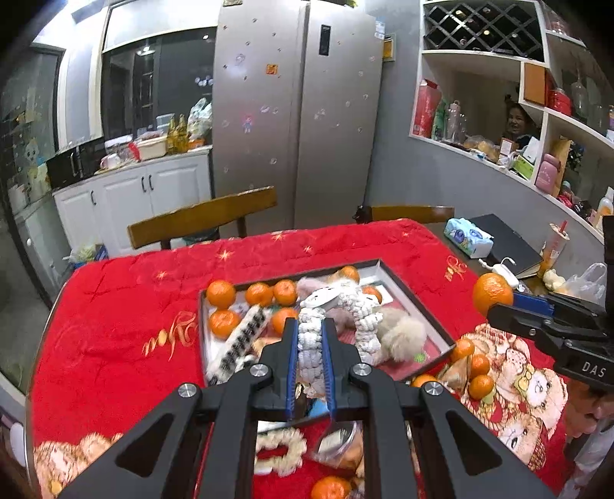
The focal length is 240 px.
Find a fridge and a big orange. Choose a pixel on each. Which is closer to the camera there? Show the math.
Fridge: pixel (297, 70), depth ~ 85.8 cm
Big orange: pixel (220, 291), depth ~ 29.4 cm
Compare the depths: 29.4 < 85.8
Answer: big orange
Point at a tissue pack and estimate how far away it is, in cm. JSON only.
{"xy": [474, 241], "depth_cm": 52.2}
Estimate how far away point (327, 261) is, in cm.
46.3
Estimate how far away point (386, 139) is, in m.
1.188
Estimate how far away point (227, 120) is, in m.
0.914
